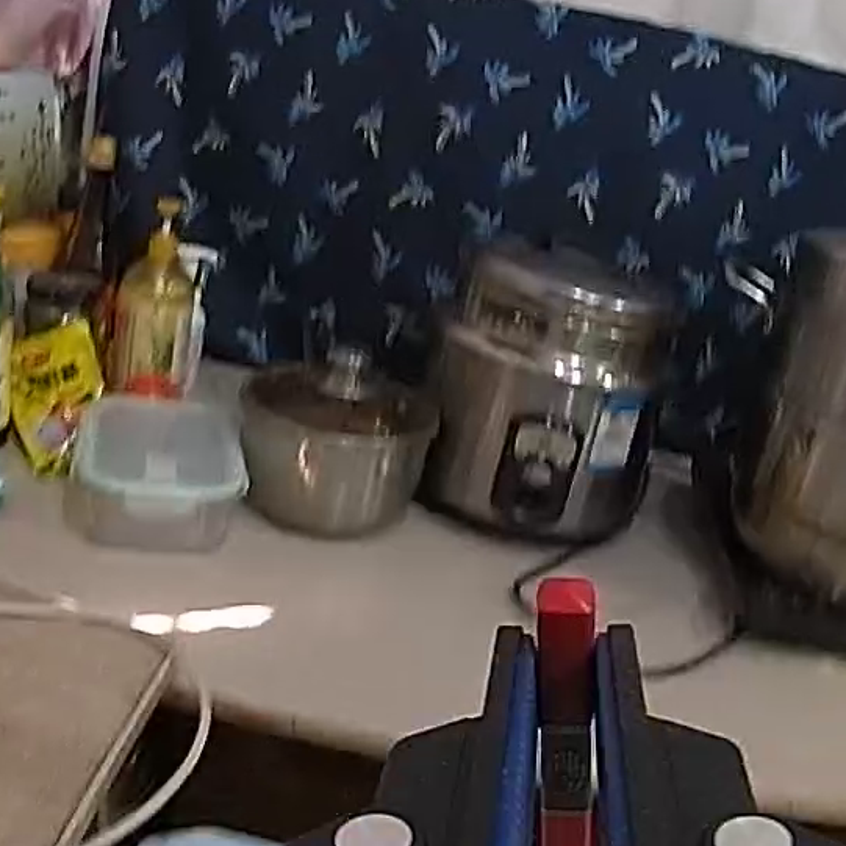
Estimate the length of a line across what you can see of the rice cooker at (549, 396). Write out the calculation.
Actual size ≈ 21.3 cm
Edge pixels: (436, 379), (656, 413)
Size in pixels = √((656 - 436)² + (413 - 379)²) = 223 px
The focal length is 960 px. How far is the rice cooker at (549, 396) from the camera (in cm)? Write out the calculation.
Distance from the camera = focal length × actual size / size in pixels = 960 × 21.3 / 223 = 91.7 cm
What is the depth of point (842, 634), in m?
0.853
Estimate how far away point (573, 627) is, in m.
0.119
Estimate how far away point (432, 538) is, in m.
0.906
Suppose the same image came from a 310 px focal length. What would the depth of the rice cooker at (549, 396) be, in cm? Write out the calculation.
Distance from the camera = focal length × actual size / size in pixels = 310 × 21.3 / 223 = 29.6 cm
